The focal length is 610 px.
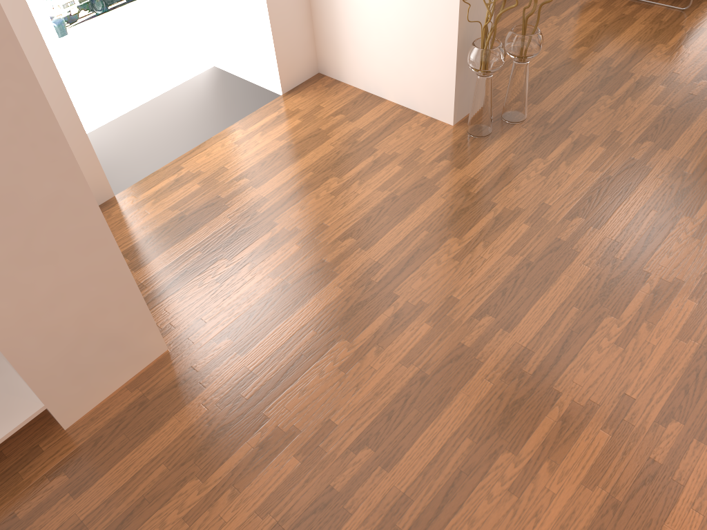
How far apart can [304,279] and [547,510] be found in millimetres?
1423

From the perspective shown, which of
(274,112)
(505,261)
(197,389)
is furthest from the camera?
(274,112)

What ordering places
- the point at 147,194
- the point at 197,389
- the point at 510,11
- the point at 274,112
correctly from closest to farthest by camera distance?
the point at 197,389
the point at 147,194
the point at 274,112
the point at 510,11

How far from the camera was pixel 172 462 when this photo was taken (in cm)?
227

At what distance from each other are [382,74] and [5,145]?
8.28ft

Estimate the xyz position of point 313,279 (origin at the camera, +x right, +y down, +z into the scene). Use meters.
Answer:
(-0.19, 0.07, 2.87)

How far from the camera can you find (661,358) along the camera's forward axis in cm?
243

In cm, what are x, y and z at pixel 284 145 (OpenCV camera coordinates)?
(-41, -71, 364)

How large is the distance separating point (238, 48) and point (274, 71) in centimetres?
34

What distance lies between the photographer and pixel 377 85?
3903mm

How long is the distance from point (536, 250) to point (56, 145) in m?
2.07

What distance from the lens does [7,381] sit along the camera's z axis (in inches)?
92.8

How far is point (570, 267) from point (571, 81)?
5.49ft

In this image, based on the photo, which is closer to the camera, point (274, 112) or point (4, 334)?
point (4, 334)

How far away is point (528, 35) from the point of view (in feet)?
10.6

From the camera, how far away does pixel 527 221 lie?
304 centimetres

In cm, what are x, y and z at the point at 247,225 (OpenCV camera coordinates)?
(-55, -21, 317)

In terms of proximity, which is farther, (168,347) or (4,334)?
(168,347)

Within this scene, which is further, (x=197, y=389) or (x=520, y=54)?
(x=520, y=54)

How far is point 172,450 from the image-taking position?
2305mm

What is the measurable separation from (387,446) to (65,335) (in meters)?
1.23

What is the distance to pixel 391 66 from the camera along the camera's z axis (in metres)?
3.72

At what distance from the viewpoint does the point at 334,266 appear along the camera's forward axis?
2.92 m
